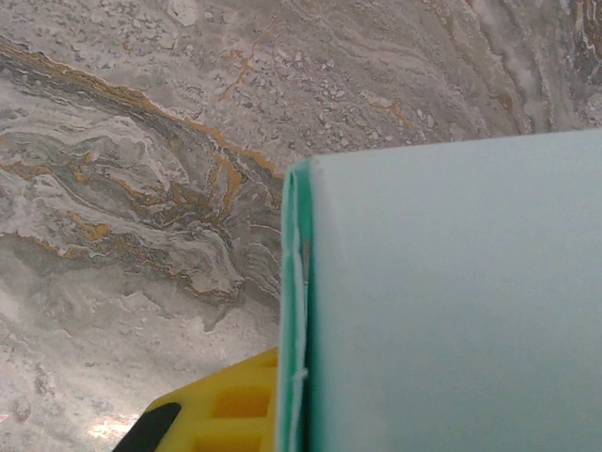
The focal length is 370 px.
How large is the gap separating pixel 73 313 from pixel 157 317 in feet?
0.088

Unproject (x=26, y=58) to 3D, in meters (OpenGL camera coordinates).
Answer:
(-0.090, 0.054, -0.118)

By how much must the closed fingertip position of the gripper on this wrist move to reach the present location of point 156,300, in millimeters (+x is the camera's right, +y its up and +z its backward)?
(-55, 8, -39)

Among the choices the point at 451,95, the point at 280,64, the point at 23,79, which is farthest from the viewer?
the point at 451,95

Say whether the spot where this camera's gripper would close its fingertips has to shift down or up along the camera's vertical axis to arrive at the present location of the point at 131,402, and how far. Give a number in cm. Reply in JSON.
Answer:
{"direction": "down", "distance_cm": 2.7}

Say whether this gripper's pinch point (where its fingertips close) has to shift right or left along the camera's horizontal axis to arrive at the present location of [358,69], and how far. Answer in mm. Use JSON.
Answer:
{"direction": "right", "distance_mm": 21}

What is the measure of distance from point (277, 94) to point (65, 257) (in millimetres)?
96

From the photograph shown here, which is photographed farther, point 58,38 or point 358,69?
point 358,69

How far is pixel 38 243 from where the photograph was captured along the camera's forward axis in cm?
12.0

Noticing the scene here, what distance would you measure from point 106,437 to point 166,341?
38 mm

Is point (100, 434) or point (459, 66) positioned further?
point (459, 66)

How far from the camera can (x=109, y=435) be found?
128mm

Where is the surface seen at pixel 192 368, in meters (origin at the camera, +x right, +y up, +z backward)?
(-0.042, -0.053, -0.136)

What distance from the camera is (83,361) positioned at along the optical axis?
4.92 inches

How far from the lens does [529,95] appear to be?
185 millimetres

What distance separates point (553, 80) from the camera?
190 millimetres

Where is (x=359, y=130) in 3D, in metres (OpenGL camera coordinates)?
(0.023, 0.040, -0.156)

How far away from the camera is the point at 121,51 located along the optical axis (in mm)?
126

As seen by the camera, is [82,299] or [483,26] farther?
[483,26]

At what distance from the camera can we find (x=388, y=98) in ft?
0.523

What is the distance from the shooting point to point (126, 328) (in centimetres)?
12.9

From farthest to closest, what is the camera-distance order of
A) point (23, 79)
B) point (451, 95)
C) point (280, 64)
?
point (451, 95) > point (280, 64) > point (23, 79)

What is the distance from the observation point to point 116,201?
0.417 feet

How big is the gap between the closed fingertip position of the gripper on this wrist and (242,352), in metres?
0.057

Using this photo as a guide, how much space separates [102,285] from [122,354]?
0.083ft

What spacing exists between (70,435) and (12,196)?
8.2 centimetres

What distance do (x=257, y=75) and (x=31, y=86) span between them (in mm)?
75
